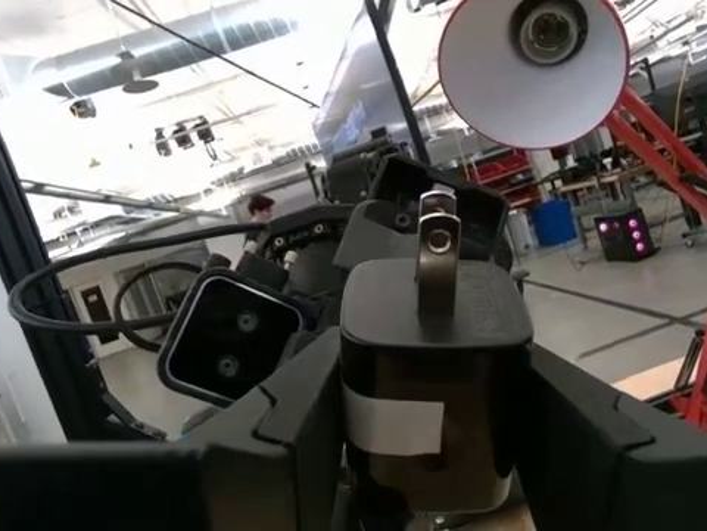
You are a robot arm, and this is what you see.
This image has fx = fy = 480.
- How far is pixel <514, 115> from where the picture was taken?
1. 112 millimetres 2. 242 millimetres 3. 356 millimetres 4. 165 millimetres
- 3
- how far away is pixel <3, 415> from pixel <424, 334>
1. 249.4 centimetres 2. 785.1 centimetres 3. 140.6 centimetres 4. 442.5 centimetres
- 4
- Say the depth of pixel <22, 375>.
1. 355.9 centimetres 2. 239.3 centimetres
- 1
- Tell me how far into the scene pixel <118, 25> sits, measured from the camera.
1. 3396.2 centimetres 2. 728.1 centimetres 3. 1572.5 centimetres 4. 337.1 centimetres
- 4
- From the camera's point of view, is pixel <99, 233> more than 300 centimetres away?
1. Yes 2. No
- 1
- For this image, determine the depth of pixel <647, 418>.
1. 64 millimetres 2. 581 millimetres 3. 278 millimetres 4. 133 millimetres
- 1
